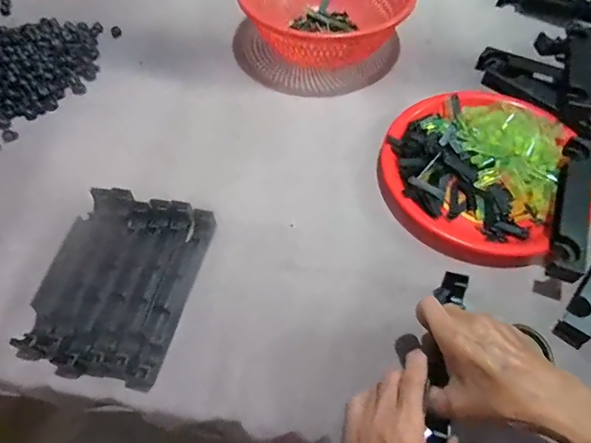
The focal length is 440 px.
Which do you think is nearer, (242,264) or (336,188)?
(242,264)

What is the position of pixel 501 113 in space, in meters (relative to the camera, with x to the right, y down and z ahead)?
(0.281, -0.147, 0.606)

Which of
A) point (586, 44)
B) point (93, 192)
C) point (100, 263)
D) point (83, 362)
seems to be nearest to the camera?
point (83, 362)

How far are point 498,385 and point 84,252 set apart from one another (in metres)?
0.439

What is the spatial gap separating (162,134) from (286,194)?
0.778 feet

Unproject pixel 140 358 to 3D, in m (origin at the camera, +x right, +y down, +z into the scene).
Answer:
(-0.152, 0.135, 0.432)

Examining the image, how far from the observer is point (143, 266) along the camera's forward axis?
0.496 metres

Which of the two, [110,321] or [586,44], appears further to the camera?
[586,44]

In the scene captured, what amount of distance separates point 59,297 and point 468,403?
417 mm

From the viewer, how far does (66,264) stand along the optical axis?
1.631 ft

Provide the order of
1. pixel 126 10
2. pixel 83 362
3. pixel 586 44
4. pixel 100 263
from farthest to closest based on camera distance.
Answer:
pixel 126 10 → pixel 586 44 → pixel 100 263 → pixel 83 362

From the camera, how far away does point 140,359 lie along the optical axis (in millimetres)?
432

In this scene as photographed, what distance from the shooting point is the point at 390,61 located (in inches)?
28.21

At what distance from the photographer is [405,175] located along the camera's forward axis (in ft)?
1.864

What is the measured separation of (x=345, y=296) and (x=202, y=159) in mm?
317

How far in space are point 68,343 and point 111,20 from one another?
0.593 meters

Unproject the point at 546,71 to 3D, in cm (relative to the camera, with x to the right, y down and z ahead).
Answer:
(37.2, -22.3, 66.0)

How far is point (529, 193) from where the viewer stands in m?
0.548

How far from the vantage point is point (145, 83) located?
0.695 metres

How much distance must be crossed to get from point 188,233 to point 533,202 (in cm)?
42.1

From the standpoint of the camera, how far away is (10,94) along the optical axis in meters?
0.658

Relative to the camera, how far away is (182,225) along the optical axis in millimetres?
521
